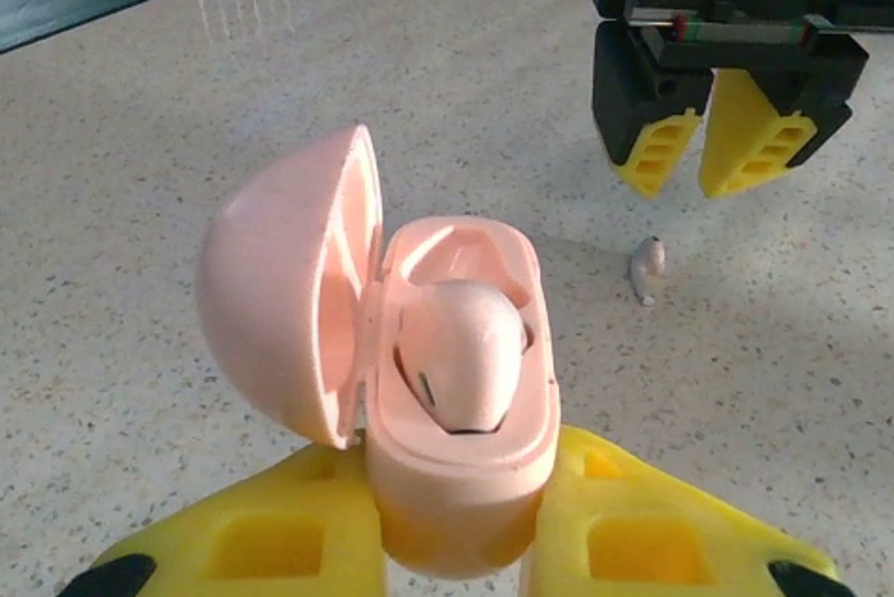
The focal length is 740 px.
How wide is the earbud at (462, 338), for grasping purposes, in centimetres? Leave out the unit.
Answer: 1.2
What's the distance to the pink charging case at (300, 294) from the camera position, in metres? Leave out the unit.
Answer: 0.065
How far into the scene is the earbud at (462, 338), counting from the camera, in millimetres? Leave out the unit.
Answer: 70
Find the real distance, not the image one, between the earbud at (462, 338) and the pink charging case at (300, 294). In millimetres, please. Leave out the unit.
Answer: 16
